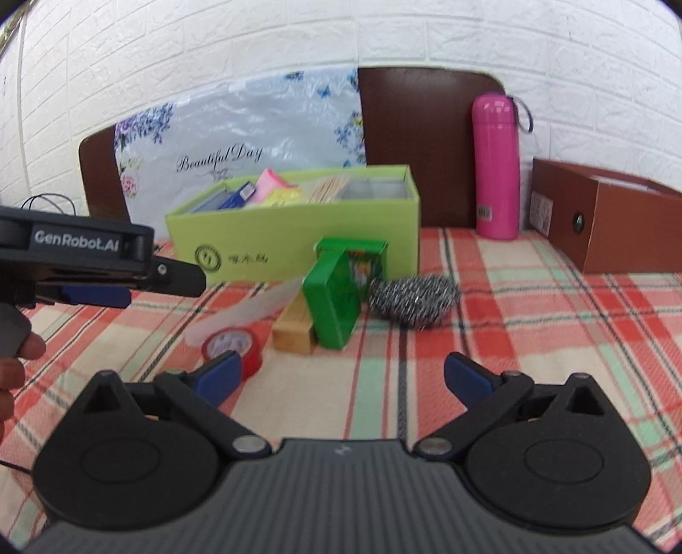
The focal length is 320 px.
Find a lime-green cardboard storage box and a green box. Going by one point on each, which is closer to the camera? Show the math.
Lime-green cardboard storage box: pixel (261, 243), depth ≈ 31.6 cm
Green box: pixel (330, 289), depth ≈ 22.6 cm
Comparison: 22.6 < 31.6
Closer to the camera: green box
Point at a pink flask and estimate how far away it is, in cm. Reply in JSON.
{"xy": [493, 112], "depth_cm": 32.6}
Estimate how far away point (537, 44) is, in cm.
31.3
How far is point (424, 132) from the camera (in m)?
0.400
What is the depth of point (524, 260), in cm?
32.9
